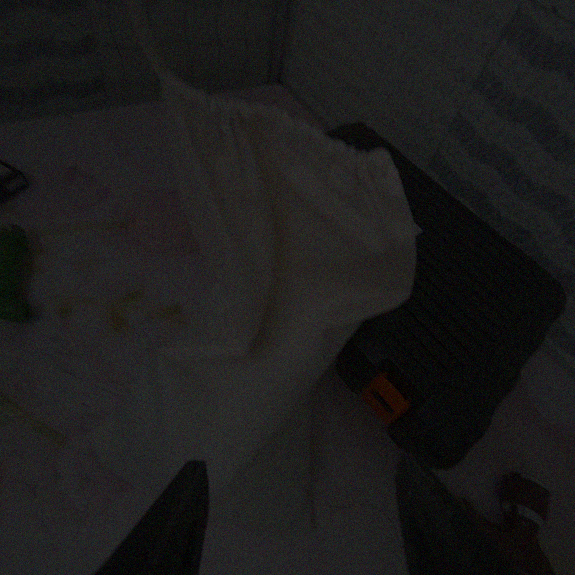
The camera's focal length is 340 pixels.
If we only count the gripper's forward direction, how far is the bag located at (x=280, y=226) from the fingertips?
approximately 110 mm
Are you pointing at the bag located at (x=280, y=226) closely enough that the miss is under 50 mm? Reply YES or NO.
YES
